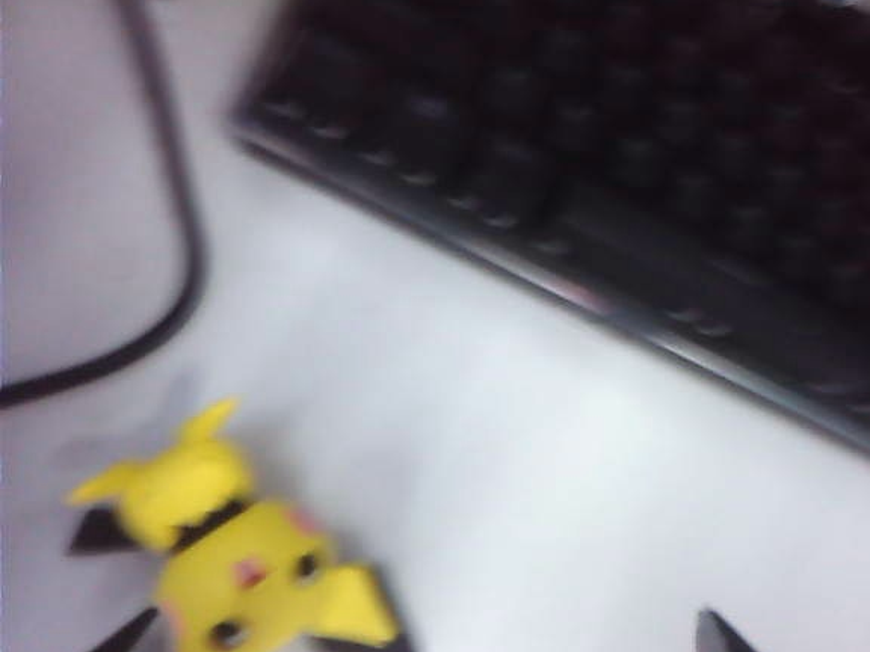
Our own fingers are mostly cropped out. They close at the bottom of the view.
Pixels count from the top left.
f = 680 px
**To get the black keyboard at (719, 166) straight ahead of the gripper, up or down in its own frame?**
Go up.

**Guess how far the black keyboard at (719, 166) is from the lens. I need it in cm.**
The depth is 19.1 centimeters.

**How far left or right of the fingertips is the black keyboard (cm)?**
Estimate: 7.0 centimeters to the right.

